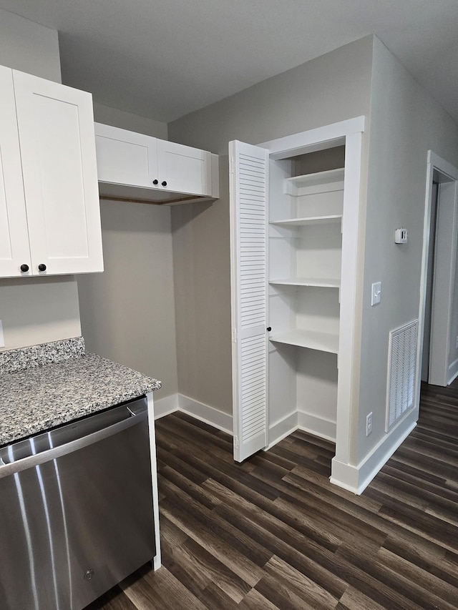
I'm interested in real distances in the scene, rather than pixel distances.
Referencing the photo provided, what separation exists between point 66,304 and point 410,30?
236 centimetres

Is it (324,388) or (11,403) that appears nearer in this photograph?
(11,403)

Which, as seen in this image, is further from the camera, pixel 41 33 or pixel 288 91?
pixel 288 91

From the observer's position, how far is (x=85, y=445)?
140 cm

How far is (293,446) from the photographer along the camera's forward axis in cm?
284

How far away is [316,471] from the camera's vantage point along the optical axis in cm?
252

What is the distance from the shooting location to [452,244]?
3717mm

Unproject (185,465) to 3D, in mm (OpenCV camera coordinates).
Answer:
(-307, 1143, 2605)

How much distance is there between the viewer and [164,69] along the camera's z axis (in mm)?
2309

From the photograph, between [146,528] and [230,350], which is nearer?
[146,528]

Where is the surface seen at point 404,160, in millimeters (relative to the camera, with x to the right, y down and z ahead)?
(1186, -976, 2477)

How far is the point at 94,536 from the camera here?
4.87 ft

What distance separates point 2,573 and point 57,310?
46.0 inches

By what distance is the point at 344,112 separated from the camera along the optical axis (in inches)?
83.7

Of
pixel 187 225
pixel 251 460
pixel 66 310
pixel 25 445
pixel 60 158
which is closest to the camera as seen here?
pixel 25 445

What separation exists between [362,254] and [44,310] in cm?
180

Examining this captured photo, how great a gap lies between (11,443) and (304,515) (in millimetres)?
1648

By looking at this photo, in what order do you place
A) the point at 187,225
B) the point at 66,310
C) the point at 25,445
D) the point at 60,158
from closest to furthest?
the point at 25,445 < the point at 60,158 < the point at 66,310 < the point at 187,225

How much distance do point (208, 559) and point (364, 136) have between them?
2.38 m

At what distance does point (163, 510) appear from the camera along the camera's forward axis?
217cm

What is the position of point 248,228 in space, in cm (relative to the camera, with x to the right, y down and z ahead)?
(13, -50, 241)

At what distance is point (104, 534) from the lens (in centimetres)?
152

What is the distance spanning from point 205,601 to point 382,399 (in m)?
1.65
